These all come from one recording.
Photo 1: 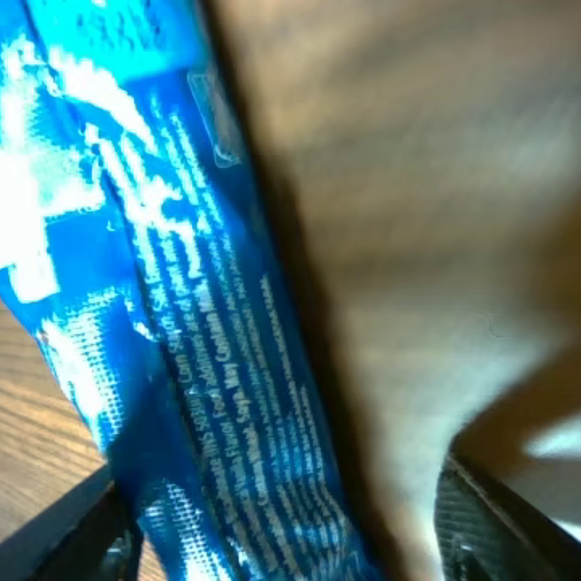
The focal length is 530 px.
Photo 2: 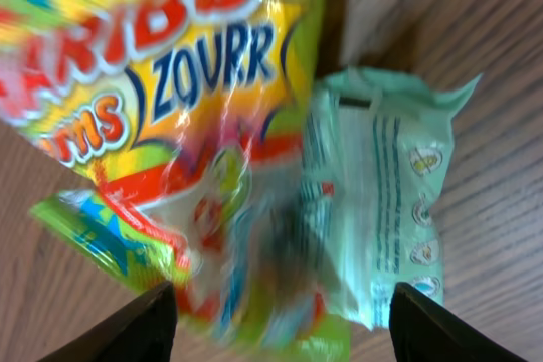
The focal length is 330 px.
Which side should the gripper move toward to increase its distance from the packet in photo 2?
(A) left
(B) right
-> (A)
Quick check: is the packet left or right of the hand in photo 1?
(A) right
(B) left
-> (B)
